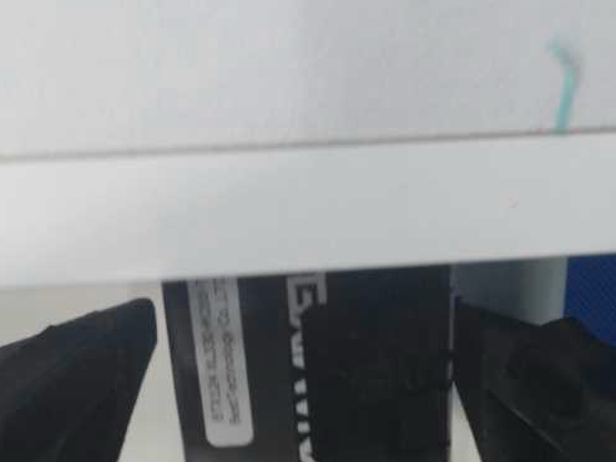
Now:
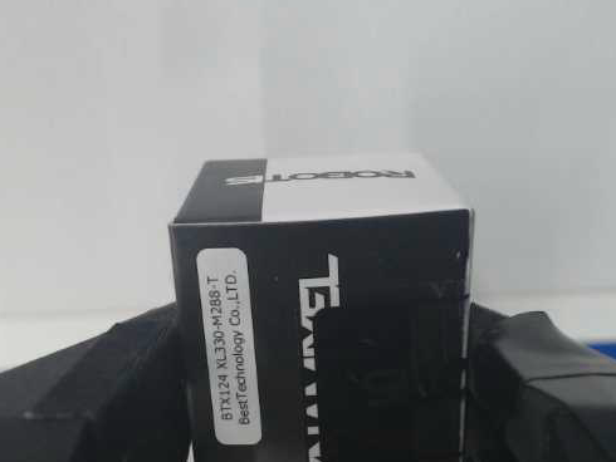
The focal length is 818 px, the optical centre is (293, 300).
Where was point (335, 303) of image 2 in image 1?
moved
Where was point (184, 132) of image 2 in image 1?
out of view
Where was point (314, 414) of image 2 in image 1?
moved
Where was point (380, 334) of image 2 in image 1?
moved
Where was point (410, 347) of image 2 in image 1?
moved
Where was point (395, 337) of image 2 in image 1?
moved
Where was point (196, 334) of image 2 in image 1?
moved
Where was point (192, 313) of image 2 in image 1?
moved
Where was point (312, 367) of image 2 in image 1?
moved
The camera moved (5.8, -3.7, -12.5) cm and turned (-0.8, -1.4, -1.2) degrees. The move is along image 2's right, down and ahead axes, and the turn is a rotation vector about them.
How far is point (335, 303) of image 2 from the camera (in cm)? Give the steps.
Same point in image 1: it moved, so can't triangulate
Depth ≈ 12.6 cm
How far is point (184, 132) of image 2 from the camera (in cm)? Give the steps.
Same point in image 1: out of view, so can't triangulate
Depth ≈ 19.6 cm
